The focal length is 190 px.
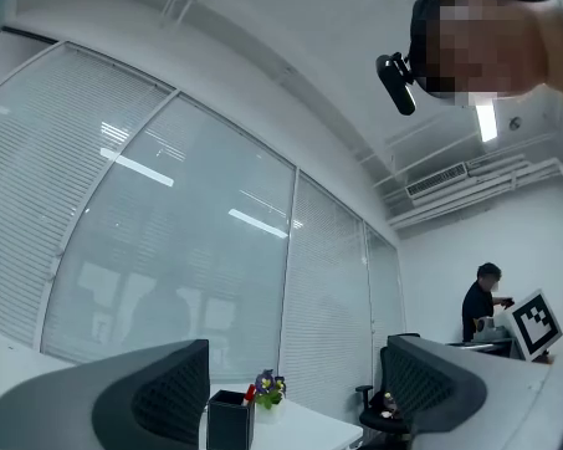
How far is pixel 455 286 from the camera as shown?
1884 mm

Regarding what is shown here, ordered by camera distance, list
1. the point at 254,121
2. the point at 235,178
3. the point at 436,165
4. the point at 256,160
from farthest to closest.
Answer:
1. the point at 436,165
2. the point at 254,121
3. the point at 256,160
4. the point at 235,178

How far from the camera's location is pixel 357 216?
2.068m

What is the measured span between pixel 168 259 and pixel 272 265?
563 millimetres

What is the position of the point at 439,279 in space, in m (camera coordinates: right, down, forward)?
(2.304, 0.747, 2.104)

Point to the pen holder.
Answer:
(229, 425)

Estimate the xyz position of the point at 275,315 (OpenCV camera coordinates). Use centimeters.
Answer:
(-4.3, 50.1, 97.6)

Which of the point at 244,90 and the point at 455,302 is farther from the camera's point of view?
the point at 455,302

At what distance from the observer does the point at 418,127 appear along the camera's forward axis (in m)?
2.013

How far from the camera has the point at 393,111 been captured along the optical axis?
76.34 inches

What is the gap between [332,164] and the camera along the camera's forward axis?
2094mm

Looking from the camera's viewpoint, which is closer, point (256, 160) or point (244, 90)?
point (256, 160)

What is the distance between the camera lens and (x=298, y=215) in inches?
55.46

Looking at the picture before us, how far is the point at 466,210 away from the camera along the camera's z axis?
2.195 m

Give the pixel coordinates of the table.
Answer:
(306, 435)

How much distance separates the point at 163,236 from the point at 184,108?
34.20 inches

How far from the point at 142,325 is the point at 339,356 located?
1.270m

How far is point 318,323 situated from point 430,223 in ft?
9.155

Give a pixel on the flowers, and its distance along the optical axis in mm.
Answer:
[270, 390], 380 mm

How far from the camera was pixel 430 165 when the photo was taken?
7.857 feet
